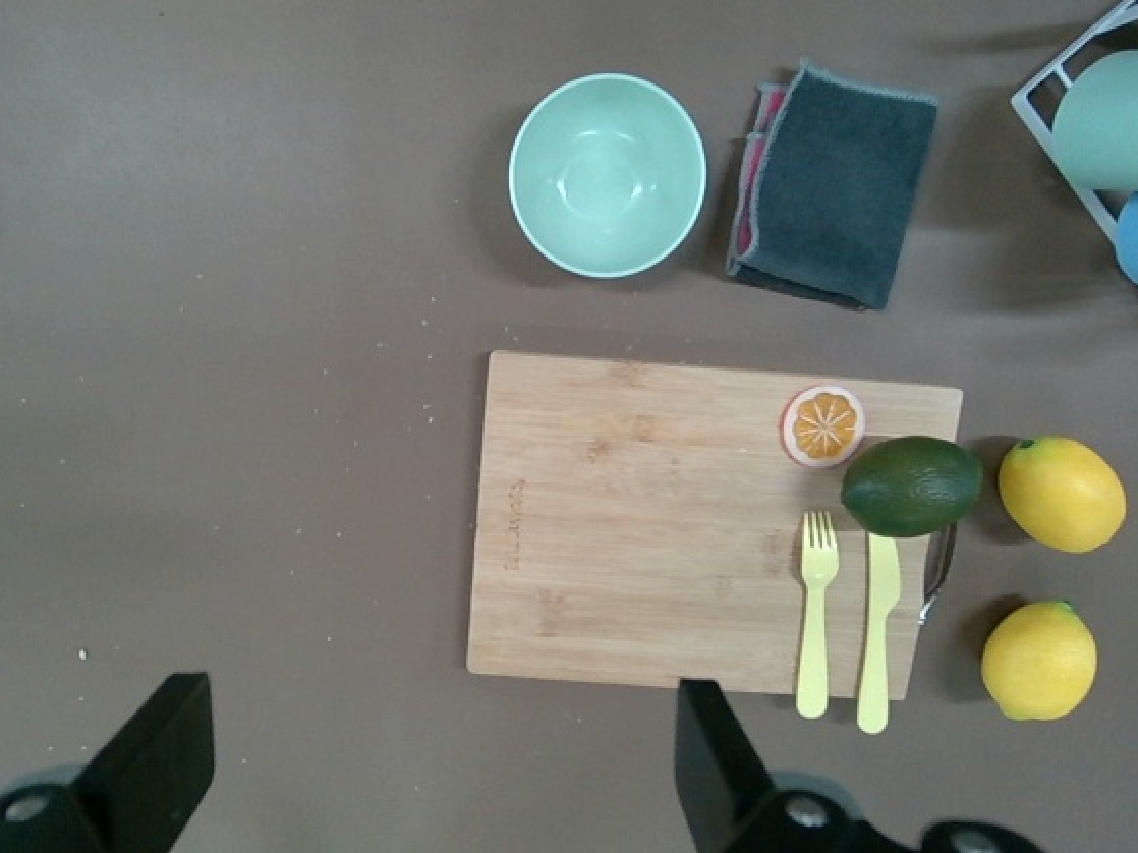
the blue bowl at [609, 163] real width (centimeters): 12.0
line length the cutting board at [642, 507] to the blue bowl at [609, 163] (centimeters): 23.5
